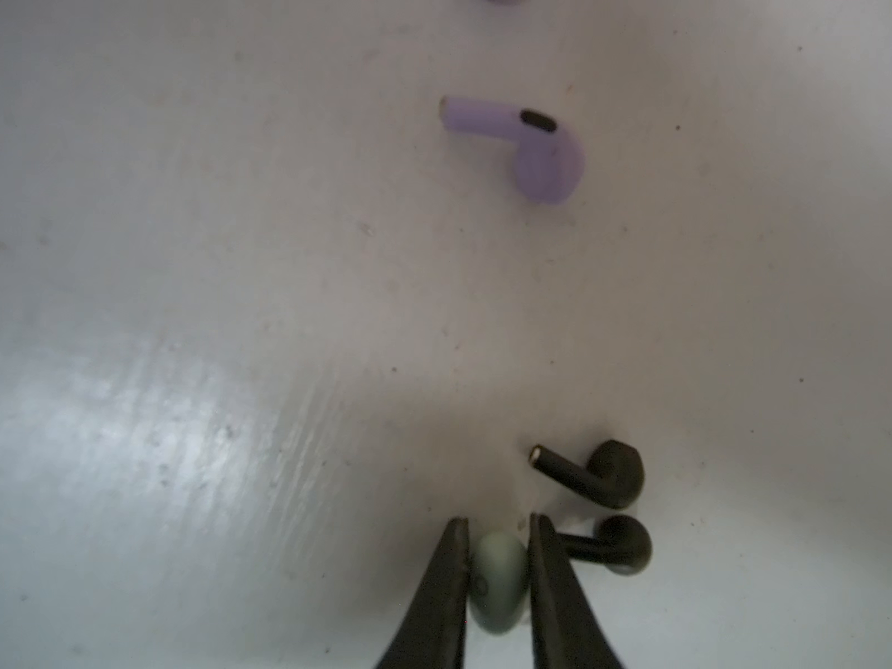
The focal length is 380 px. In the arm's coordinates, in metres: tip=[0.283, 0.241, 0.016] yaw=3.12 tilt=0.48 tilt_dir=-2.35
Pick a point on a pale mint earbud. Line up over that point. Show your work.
Pale mint earbud: pixel (498, 581)
Spot straight below the gripper: (495, 538)
Offset right in the picture ≈ -0.003 m
Offset up in the picture ≈ -0.002 m
Picture right, in the arm's axes = (cos(yaw), sin(yaw)) = (cos(3.12), sin(3.12)) = (-1.000, 0.022)
Picture up, in the arm's axes = (-sin(yaw), cos(yaw)) = (-0.022, -1.000)
Move = offset right × picture right + offset up × picture up = -0.003 × (-1.000, 0.022) + (-0.002) × (-0.022, -1.000) = (0.003, 0.002) m
New position = tip + move = (0.283, 0.241) + (0.003, 0.002) = (0.286, 0.243) m
Length of the move = √(0.003² + 0.002²) = 0.004 m
Lined up already (within 0.02 m)? 0.004 < 0.02, so yes
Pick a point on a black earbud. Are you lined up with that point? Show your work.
Black earbud: pixel (609, 547)
Spot straight below the gripper: (495, 538)
Offset right in the picture ≈ 0.033 m
Offset up in the picture ≈ -0.009 m
Picture right, in the arm's axes = (cos(yaw), sin(yaw)) = (cos(3.12), sin(3.12)) = (-1.000, 0.022)
Picture up, in the arm's axes = (-sin(yaw), cos(yaw)) = (-0.022, -1.000)
Move = offset right × picture right + offset up × picture up = 0.033 × (-1.000, 0.022) + (-0.009) × (-0.022, -1.000) = (-0.033, 0.010) m
New position = tip + move = (0.283, 0.241) + (-0.033, 0.010) = (0.250, 0.251) m
Length of the move = √((-0.033)² + 0.010²) = 0.034 m
Lined up (within 0.02 m)? 0.034 ≥ 0.02, so no
